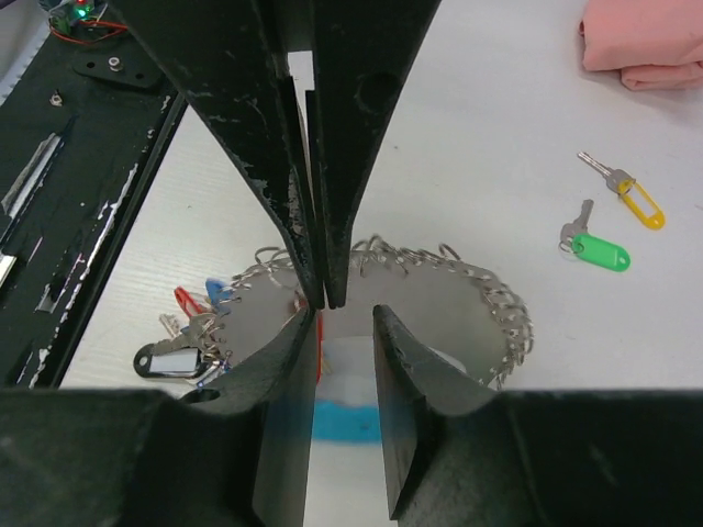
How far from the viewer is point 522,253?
328mm

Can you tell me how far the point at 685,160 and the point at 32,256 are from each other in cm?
53.4

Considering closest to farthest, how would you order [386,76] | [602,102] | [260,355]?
[386,76]
[260,355]
[602,102]

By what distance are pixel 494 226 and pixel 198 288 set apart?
8.88 inches

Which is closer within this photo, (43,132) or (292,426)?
(292,426)

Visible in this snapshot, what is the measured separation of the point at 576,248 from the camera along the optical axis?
331mm

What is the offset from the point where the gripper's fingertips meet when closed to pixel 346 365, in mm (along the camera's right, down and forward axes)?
(-1, 49, 132)

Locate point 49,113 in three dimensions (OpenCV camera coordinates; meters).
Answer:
(-0.231, -0.116, 0.326)

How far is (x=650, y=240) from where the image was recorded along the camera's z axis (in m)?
0.346

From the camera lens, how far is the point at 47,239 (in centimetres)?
29.0

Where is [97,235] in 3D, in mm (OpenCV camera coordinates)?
(-177, -20, 296)

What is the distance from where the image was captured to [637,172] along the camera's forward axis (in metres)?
0.372

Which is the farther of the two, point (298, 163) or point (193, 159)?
point (193, 159)

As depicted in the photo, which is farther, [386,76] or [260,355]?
[260,355]

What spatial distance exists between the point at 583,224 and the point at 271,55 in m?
0.342

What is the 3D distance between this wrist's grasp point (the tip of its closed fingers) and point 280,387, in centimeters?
7.2

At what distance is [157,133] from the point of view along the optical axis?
0.334 metres

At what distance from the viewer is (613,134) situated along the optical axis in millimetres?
386

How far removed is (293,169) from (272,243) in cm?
22.5

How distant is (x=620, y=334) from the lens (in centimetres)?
31.1

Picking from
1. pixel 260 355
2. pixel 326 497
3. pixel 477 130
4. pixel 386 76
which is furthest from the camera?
pixel 477 130

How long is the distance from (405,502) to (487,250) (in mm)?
273

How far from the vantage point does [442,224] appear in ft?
1.084

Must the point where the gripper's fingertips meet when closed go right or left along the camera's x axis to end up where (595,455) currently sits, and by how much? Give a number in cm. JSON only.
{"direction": "right", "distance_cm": 2.0}

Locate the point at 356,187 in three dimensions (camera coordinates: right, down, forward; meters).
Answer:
(0.001, -0.017, 0.096)

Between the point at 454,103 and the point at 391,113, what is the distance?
0.329 m

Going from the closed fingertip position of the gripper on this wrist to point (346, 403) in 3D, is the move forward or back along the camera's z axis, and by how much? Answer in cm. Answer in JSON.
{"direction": "forward", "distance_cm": 12.3}
